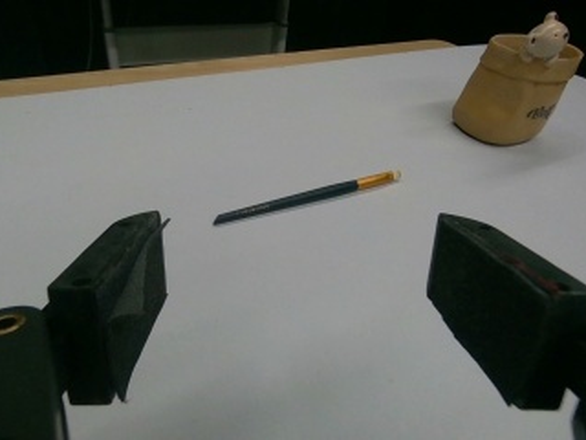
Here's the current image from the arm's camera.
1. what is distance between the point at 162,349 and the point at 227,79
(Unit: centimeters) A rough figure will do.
33 centimeters
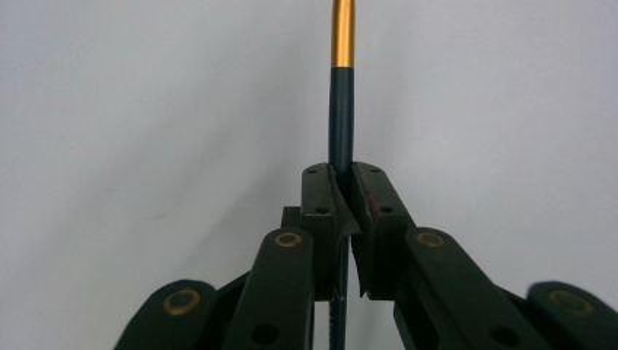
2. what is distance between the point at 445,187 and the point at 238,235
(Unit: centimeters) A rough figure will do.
10 centimeters
